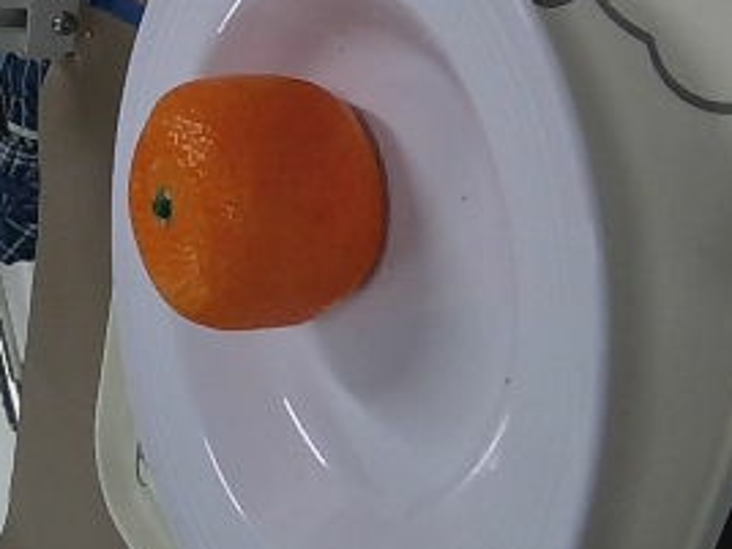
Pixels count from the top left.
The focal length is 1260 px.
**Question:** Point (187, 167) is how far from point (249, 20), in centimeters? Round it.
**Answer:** roughly 6 centimeters

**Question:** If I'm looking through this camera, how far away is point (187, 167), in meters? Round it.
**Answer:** I'd say 0.32 meters.

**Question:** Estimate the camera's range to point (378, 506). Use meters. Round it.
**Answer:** I'd say 0.36 meters.

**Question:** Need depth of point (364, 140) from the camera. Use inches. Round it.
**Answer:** Somewhere near 13 inches.

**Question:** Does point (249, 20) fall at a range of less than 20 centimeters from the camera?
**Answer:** No

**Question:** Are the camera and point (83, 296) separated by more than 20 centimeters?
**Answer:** Yes

